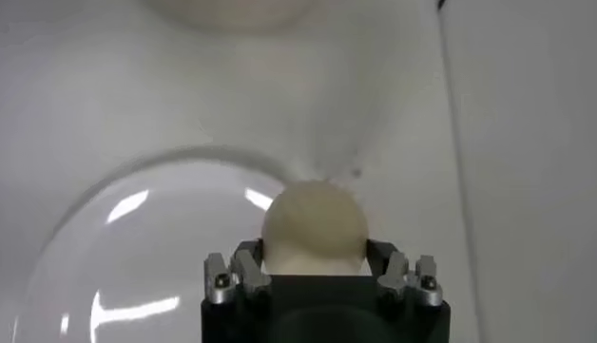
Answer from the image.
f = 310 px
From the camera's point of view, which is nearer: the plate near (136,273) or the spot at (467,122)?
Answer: The plate near (136,273).
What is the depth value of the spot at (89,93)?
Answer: 34 cm.
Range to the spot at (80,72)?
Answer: 34 cm.
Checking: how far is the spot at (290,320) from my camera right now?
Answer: 13 cm.
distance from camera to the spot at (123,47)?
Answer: 35 cm.
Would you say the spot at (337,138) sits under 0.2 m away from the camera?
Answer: No.
